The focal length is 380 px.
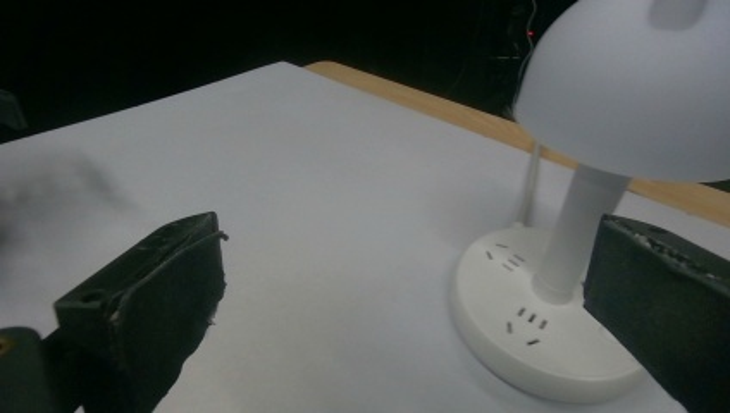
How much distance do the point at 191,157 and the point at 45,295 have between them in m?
0.190

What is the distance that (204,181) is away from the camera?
37.4 cm

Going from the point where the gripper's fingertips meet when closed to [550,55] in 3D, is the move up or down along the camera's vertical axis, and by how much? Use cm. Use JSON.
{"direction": "up", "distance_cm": 6.5}

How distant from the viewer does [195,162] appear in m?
0.402

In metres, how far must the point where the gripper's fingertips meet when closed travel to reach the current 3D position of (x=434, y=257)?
0.188

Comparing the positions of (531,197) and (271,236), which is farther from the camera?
(531,197)

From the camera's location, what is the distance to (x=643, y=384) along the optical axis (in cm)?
21.4

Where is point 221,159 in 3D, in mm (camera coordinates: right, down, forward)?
(-155, -51, 406)

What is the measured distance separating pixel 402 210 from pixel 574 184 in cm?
17.0

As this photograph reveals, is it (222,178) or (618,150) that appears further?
(222,178)

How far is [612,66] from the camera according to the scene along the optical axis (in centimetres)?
12.8

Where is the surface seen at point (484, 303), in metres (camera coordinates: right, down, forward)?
(0.072, 0.058, 0.223)

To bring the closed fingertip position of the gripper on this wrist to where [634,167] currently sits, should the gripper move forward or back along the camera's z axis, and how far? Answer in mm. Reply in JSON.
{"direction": "forward", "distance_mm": 19}

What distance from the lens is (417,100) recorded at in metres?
0.547

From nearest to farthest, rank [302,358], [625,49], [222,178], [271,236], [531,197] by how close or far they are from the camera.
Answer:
[625,49] → [302,358] → [271,236] → [531,197] → [222,178]

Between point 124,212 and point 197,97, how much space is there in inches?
10.12

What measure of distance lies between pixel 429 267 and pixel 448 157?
161mm

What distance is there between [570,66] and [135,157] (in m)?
0.429

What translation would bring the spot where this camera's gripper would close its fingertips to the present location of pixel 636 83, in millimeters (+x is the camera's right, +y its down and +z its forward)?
(82, -48, 12)

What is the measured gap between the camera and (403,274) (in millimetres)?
279

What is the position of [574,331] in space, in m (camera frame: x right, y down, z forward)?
(0.117, 0.070, 0.207)

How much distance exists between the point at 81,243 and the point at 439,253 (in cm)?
29.4

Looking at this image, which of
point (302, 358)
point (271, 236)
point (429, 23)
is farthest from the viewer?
point (429, 23)

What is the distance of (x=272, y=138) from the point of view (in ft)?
1.446

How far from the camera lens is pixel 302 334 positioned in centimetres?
24.1

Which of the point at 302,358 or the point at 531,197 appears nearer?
the point at 302,358

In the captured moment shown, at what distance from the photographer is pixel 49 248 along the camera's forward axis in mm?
304
